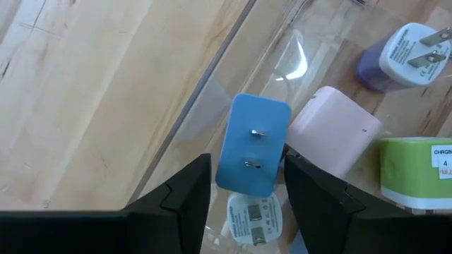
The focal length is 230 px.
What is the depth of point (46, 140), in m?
0.187
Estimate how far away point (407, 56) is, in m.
0.125
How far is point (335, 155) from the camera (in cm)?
13.2
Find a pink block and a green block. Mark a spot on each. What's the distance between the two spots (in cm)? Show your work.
Pink block: pixel (332, 134), depth ≈ 13.2 cm
Green block: pixel (417, 169), depth ≈ 12.9 cm
Offset in the image plane ≈ 5.1 cm
Depth offset = 13.2 − 12.9 = 0.3 cm
Total distance = √(offset in the image plane² + depth offset²) = √(5.1² + 0.3²) = 5.1 cm
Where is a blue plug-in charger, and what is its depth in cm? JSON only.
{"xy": [252, 144], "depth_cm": 10.9}
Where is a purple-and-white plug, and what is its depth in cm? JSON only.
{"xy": [402, 57], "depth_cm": 12.5}
